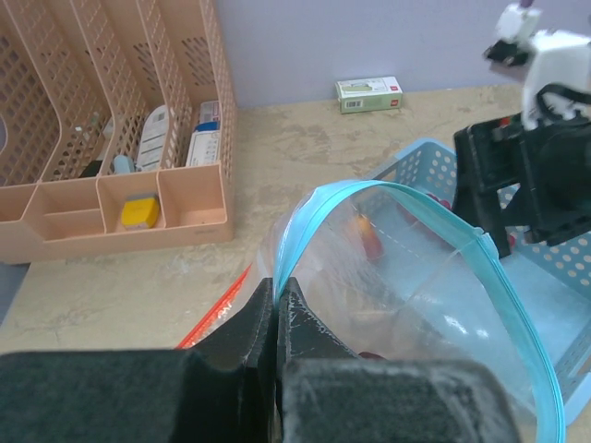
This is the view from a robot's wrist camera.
Q: What is the distance between the camera and the point at (252,83)?
1: 66.6 cm 2: 143.8 cm 3: 310.7 cm
A: 1: 66.6 cm
Q: Tell me the distance from the camera to the point at (244,309).
1: 10.5 cm 2: 7.5 cm 3: 3.8 cm 4: 5.4 cm
A: 1: 10.5 cm
Q: How far off is the point at (531,187) from whoever took this picture?
1: 24.4 cm 2: 52.7 cm
A: 1: 24.4 cm
Q: the point at (54,102) further from lens than the point at (502,29)
1: No 2: Yes
A: 2: Yes
Q: The point at (373,25) — depth?
1: 33.1 cm 2: 60.0 cm
A: 2: 60.0 cm
Q: Please tell me the depth of the point at (78,120) as seen from the camera.
1: 57.8 cm 2: 34.3 cm 3: 164.5 cm 4: 97.5 cm
A: 1: 57.8 cm
Q: Length of the straight line joining the point at (244,309) and the point at (78,120)?
1: 583.5 cm 2: 61.6 cm 3: 275.8 cm 4: 130.4 cm
A: 2: 61.6 cm
